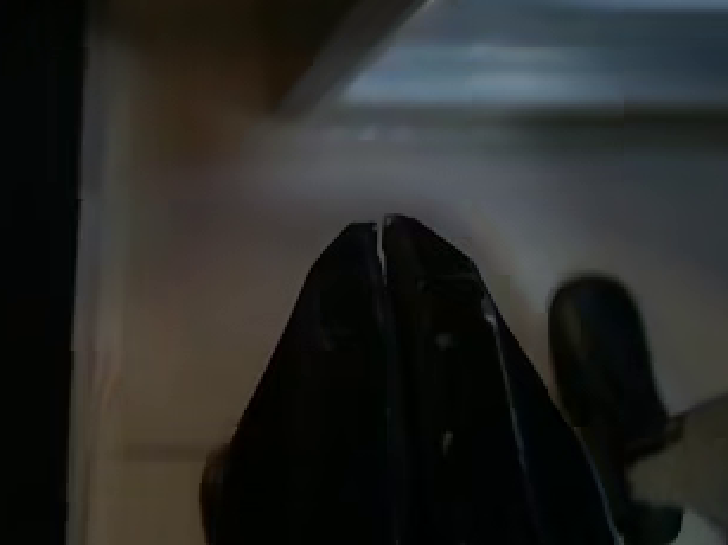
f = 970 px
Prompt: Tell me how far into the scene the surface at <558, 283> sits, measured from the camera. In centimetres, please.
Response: 65.3cm

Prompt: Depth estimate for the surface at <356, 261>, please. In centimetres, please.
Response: 9.4cm

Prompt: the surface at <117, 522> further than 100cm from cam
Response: no

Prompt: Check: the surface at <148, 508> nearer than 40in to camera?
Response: yes

